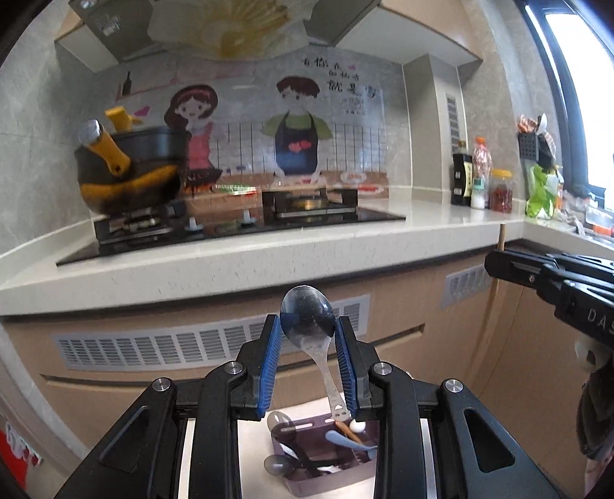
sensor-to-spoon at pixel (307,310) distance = 12.4 cm
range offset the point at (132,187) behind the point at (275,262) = 7.8 cm
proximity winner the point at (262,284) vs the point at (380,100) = The point at (262,284)
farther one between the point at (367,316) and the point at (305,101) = The point at (305,101)
